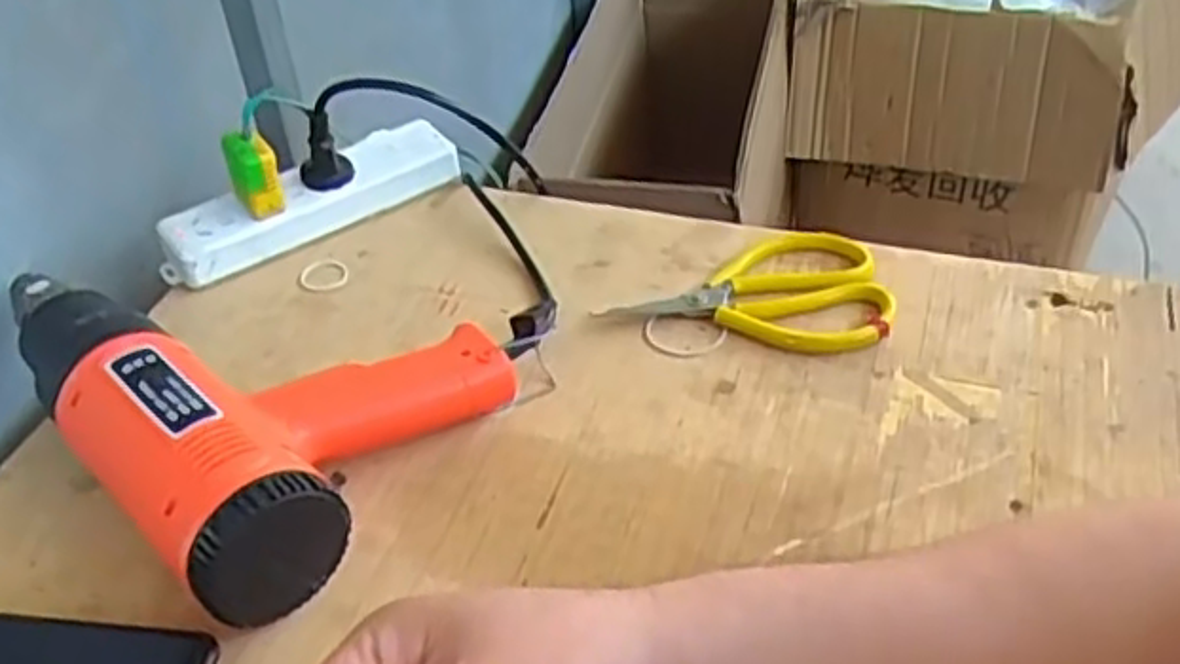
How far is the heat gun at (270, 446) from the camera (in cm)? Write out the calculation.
Endpoints: (18, 341), (516, 398)
Real size ≈ 26.0 cm
Size in the image = sqrt((516 - 18)^2 + (398 - 341)^2) = 501 px
Focal length ≈ 1090 px
Distance = focal length * real size / size in the image = 1090 * 26.0 / 501 = 56.6 cm
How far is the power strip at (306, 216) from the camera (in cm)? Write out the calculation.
Endpoints: (158, 267), (454, 145)
Real size ≈ 20.8 cm
Size in the image = sqrt((454 - 158)^2 + (267 - 145)^2) = 320 px
Distance = focal length * real size / size in the image = 1090 * 20.8 / 320 = 70.8 cm
